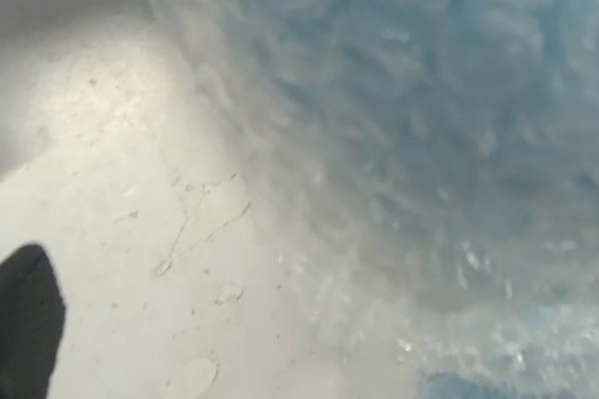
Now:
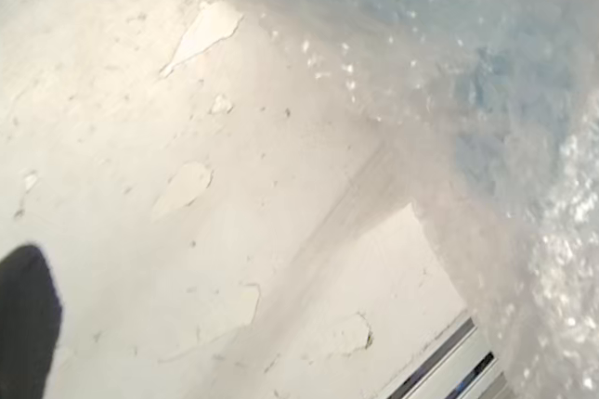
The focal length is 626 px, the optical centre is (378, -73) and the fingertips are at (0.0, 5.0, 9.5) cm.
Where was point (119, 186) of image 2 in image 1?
out of view
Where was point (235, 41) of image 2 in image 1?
[247, 220]
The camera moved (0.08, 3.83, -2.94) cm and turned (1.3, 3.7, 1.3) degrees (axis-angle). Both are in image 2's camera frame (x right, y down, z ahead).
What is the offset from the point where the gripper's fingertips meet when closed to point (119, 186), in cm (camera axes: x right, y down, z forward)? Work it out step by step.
In image 1: out of view, so can't triangulate
Depth by eye ≈ 15.6 cm
Right of the camera ≈ -6.5 cm
Down from the camera ≈ 6.1 cm
From the fingertips = (right, down, depth) - fingertips = (-6.5, 6.1, 15.6) - (0.0, 5.0, 9.5) = (-6.5, 1.1, 6.1) cm
Between the fingers? no
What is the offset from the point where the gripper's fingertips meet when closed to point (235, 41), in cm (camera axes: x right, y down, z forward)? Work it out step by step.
In image 1: (247, 220)
Lens distortion: small
With the camera's turn undone = (247, 220) rotated by (-1.3, -3.7, -1.3) degrees = (210, 246)
Parallax in y = 246 - 41 = 205 px
Pixels from centre = 246 - (-73) = 319 px
Depth = (focal length * move down - pixels from centre * move ahead) / parallax = (626 * 3.83 - 319 * (-2.94)) / 205 = (2397.58 - (-937.86)) / 205 = 3335.44 / 205 = 16.3 cm
Right of the camera ≈ -3.7 cm
Down from the camera ≈ 2.8 cm
From the fingertips = (right, down, depth) - fingertips = (-3.7, 2.8, 16.3) - (0.0, 5.0, 9.5) = (-3.7, -2.2, 6.8) cm
Between the fingers? no
